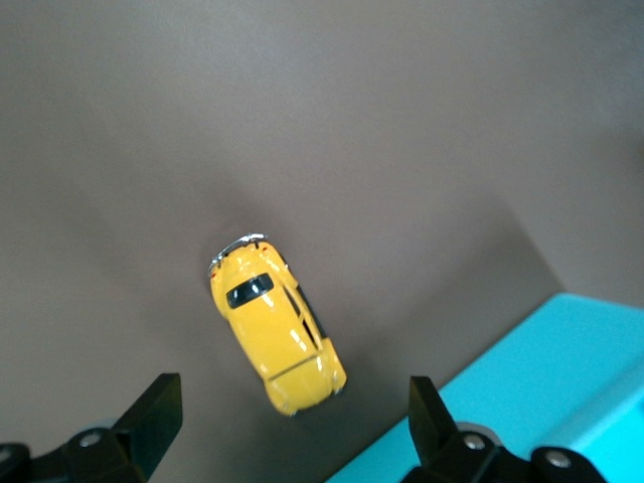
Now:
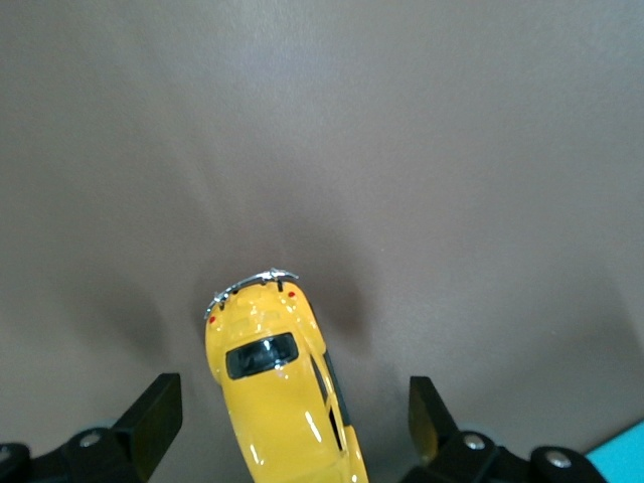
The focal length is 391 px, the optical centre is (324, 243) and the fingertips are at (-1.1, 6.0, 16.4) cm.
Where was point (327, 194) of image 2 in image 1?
[279, 176]
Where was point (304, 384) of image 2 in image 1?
[280, 304]
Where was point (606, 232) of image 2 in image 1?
[493, 168]
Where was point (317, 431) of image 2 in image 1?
[296, 335]
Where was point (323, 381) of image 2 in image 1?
[296, 303]
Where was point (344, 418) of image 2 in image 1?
[319, 331]
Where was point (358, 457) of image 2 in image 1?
[336, 359]
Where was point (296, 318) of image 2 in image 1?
[269, 263]
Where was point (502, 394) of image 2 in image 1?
[435, 300]
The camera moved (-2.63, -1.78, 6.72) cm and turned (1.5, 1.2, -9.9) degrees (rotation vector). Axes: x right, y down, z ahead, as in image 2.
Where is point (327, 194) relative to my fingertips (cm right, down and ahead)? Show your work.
In image 1: (279, 176)
Lens distortion: small
Corrected for the turn = (279, 176) rotated by (-1.5, -1.2, 9.9) degrees = (282, 179)
Parallax in x = 282 − 327 = -45 px
Pixels from centre = 282 − 324 = -42 px
Depth = (focal length × move right − pixels from centre × move ahead) ÷ parallax = (391 × (-2.63) − (-42) × 6.72) ÷ (-45) = (-1028.33 − (-282.24)) ÷ (-45) = -746.09 ÷ (-45) = 16.6 cm
Right of the camera = (x − centre x) × depth ÷ focal length = (327 − 324) × 16.6 ÷ 391 = 0.1 cm
Down from the camera = (y − centre y) × depth ÷ focal length = (194 − 243) × 16.6 ÷ 391 = -2.1 cm
From the fingertips = (right, down, depth) − fingertips = (0.1, -2.1, 16.6) − (-1.1, 6.0, 16.4) = (1.2, -8.1, 0.2) cm
Between the fingers? no
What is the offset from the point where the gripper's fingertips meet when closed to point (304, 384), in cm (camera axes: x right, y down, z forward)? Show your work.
In image 1: (280, 304)
Lens distortion: small
Corrected for the turn = (280, 304) rotated by (-1.5, -1.2, 9.9) degrees = (261, 305)
Parallax in y = 305 − 384 = -79 px
Pixels from centre = 305 − 243 = 62 px
Depth = (focal length × move down − pixels from centre × move ahead) ÷ parallax = (391 × (-1.78) − 62 × 6.72) ÷ (-79) = (-695.98 − 416.64) ÷ (-79) = -1112.62 ÷ (-79) = 14.1 cm
Right of the camera = (x − centre x) × depth ÷ focal length = (304 − 324) × 14.1 ÷ 391 = -0.7 cm
Down from the camera = (y − centre y) × depth ÷ focal length = (384 − 243) × 14.1 ÷ 391 = 5.1 cm
From the fingertips = (right, down, depth) − fingertips = (-0.7, 5.1, 14.1) − (-1.1, 6.0, 16.4) = (0.4, -0.9, -2.3) cm
Between the fingers? maybe
